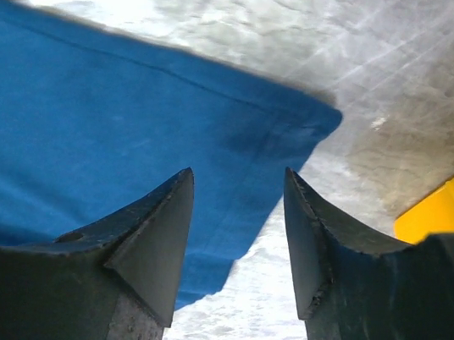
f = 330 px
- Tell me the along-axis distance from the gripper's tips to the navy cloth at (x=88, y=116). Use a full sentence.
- The forward distance from the fingertips along the gripper's pointing direction to the navy cloth at (x=88, y=116) is 0.029m.
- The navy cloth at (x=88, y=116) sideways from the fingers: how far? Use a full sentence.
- Seen from the wrist camera, the navy cloth at (x=88, y=116) is offset from the fingertips by 0.073m to the left.
